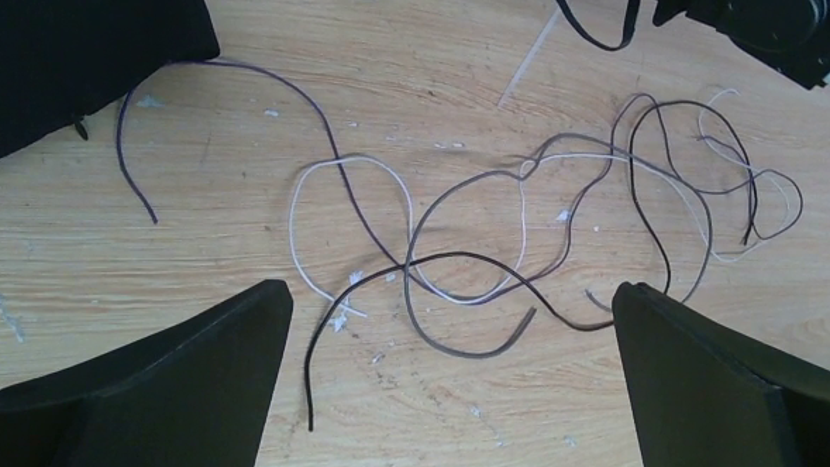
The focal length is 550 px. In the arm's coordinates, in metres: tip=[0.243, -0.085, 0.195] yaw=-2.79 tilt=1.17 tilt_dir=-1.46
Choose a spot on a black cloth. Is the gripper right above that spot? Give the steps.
Black cloth: pixel (100, 4)
Spot straight below the gripper: (269, 332)
Gap right in the image ≈ -0.101 m
Gap up in the image ≈ 0.155 m
Image right, in the arm's axes = (cos(yaw), sin(yaw)) = (cos(-2.79), sin(-2.79)) = (-0.939, -0.344)
Image up, in the arm's axes = (-sin(yaw), cos(yaw)) = (0.344, -0.939)
Move = gap right × image right + gap up × image up = -0.101 × (-0.939, -0.344) + 0.155 × (0.344, -0.939) = (0.148, -0.111) m
Target = tip + move = (0.243, -0.085) + (0.148, -0.111) = (0.391, -0.196) m
Distance to move = √(0.148² + (-0.111)²) = 0.185 m
Lined up (within 0.02 m)? 0.185 ≥ 0.02, so no
